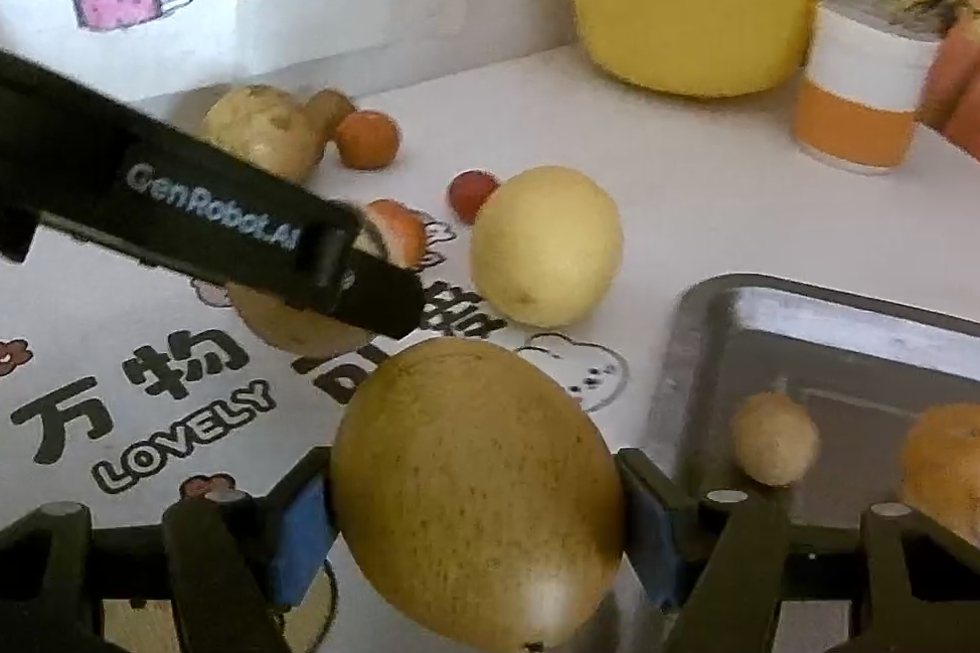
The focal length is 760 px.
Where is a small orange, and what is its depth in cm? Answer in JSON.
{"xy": [370, 141], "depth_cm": 37.3}
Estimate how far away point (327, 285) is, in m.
0.125
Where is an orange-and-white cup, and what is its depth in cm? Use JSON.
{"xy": [868, 68], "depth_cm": 39.3}
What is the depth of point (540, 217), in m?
0.255
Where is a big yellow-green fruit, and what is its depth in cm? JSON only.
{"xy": [471, 481], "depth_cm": 11.4}
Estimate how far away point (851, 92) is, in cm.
40.7
